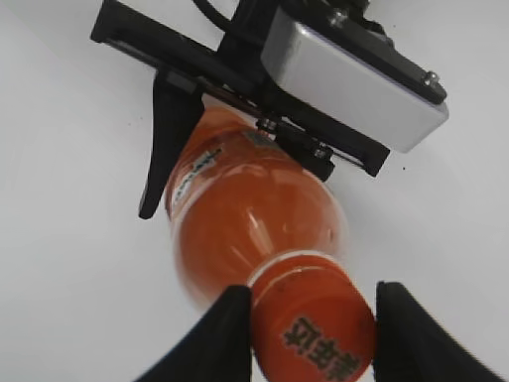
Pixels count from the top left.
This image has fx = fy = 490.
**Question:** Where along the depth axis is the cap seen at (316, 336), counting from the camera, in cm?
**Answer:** It's about 11.0 cm away.

